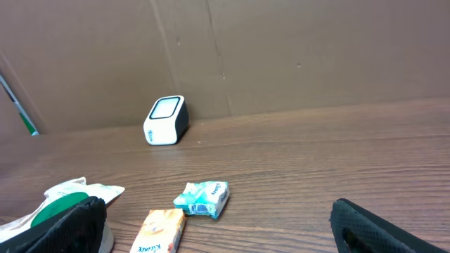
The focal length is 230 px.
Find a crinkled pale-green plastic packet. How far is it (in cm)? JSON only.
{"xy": [202, 199], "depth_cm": 32.6}
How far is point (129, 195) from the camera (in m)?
0.42
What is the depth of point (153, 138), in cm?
57.6
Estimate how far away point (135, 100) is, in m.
0.73
